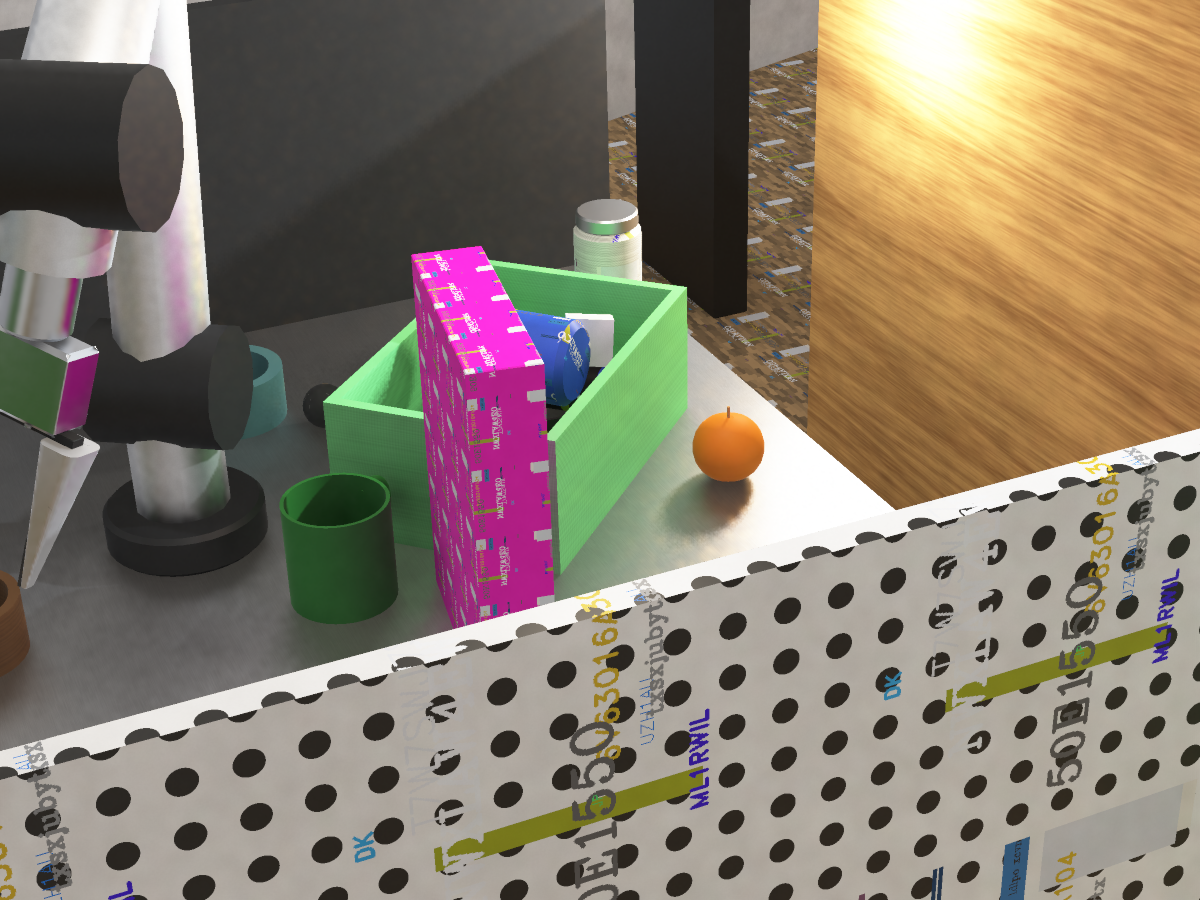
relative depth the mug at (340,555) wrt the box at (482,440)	0.20 m
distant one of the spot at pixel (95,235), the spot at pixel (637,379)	The spot at pixel (637,379)
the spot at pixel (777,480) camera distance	1.70 m
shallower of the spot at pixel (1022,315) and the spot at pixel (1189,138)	The spot at pixel (1189,138)
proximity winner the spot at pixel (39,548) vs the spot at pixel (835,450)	The spot at pixel (39,548)
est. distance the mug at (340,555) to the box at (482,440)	0.25 m
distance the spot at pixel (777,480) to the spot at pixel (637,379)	0.15 m
